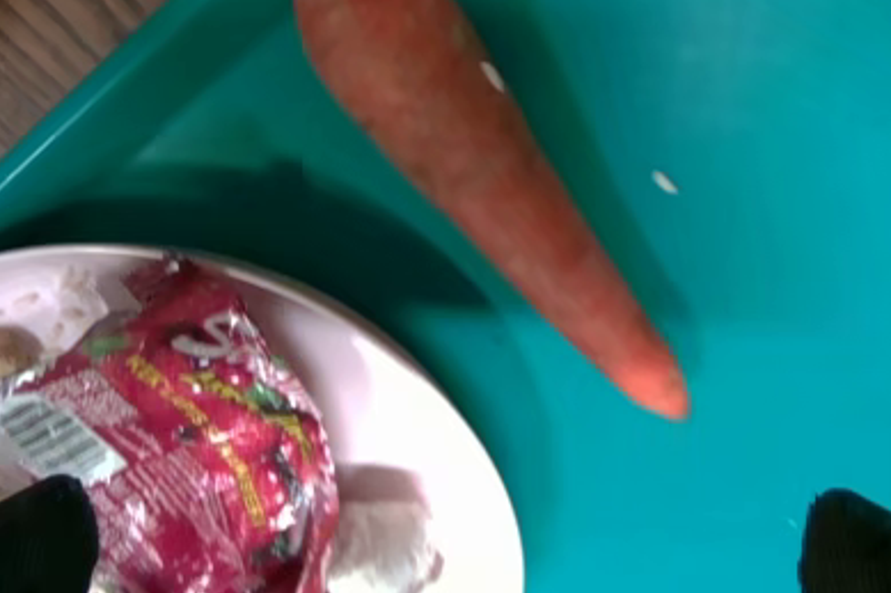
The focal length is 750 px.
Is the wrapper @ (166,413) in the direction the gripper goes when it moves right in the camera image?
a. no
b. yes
a
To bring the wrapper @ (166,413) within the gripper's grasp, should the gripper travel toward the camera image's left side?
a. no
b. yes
b
